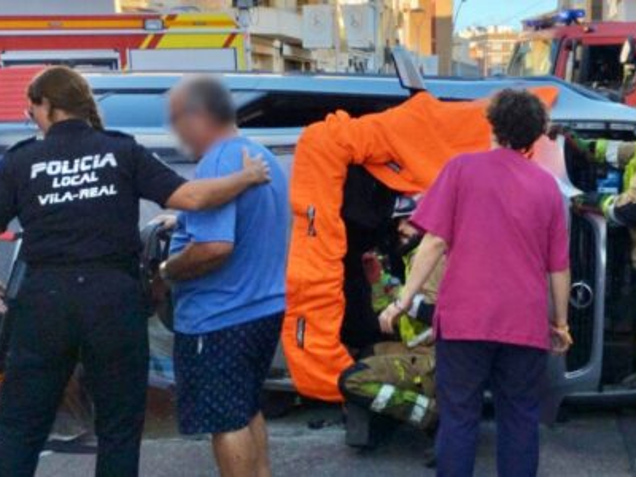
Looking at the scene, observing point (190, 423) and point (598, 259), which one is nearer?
point (190, 423)

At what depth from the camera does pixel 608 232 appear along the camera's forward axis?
5233 millimetres

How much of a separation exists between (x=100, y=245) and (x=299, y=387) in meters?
1.60

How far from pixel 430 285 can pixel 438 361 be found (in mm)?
985

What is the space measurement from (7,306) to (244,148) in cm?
123

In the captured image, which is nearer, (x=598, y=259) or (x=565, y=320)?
(x=565, y=320)

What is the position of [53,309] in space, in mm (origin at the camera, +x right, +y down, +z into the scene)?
(-904, 242, 3828)

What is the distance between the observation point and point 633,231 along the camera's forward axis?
483 centimetres

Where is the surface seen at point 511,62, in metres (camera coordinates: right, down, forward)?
(2.80, -2.55, 15.91)

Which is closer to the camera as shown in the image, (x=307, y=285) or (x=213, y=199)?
(x=213, y=199)

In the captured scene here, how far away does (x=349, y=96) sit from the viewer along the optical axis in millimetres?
6046

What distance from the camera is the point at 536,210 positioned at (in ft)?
13.1

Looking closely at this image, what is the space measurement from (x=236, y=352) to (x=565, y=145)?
7.01ft

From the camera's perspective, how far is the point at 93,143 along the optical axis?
390 centimetres

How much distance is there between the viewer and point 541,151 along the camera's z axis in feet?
17.0

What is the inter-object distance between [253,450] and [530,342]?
1098 mm

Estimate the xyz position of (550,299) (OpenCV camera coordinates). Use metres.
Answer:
(0.88, 0.23, 4.16)

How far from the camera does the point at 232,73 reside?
6247 millimetres

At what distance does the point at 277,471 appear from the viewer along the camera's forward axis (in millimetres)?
5157

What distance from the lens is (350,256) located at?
17.7ft

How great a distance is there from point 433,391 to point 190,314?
1.48 metres
